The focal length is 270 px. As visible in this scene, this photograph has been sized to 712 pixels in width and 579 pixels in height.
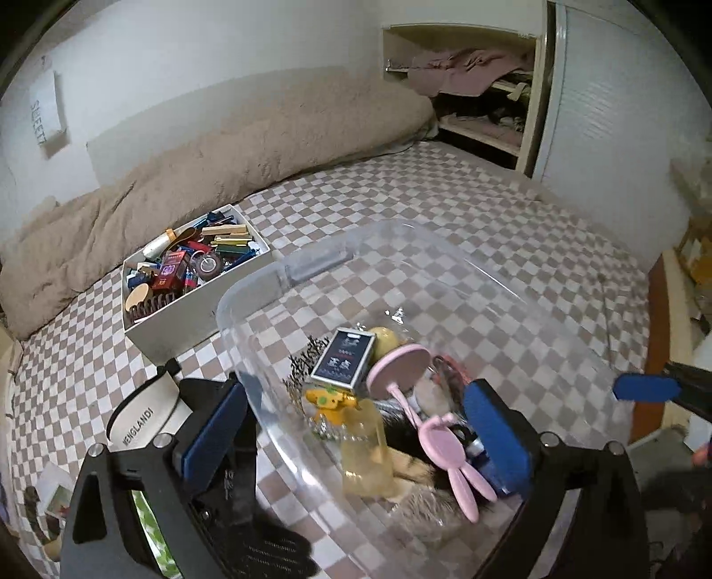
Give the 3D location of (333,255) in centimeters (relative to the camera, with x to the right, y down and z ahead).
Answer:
(-2.4, -6.0, 32.2)

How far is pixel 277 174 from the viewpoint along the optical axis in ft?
2.545

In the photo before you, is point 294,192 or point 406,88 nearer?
point 294,192

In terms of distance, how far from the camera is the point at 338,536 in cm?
25.0

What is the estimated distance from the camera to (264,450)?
331 millimetres

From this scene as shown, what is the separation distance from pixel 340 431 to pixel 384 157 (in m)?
0.958

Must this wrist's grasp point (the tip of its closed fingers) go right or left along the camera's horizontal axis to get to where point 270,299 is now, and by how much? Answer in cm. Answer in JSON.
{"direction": "left", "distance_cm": 9.1}

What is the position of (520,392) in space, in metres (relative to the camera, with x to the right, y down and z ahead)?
(0.266, 0.137, 0.361)

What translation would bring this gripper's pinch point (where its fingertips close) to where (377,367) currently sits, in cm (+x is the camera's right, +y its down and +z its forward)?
(2.9, 4.0, 19.5)

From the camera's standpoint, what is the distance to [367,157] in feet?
3.013

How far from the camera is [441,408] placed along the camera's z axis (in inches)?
13.31

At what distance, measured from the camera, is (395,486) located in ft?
0.820

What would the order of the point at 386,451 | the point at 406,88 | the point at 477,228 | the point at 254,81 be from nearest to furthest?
the point at 386,451, the point at 477,228, the point at 254,81, the point at 406,88

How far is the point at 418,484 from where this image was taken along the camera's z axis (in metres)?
0.239

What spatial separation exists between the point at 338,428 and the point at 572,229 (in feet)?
2.814

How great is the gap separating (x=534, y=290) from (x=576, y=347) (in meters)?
0.350

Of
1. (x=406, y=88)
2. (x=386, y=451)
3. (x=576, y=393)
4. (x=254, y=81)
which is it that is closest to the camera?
(x=386, y=451)

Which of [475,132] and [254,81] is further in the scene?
[475,132]

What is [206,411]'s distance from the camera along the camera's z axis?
0.084 m

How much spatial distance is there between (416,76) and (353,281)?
3.618ft

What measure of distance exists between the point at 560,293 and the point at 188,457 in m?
0.666

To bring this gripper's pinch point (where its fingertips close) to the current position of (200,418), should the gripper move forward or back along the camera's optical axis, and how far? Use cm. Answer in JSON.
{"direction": "back", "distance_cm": 5.1}

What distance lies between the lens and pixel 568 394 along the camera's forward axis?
33.6 centimetres

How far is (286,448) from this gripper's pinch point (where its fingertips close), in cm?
7.8

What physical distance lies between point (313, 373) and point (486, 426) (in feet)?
0.895

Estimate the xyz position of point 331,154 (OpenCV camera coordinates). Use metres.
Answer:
(-0.074, -0.509, 0.818)
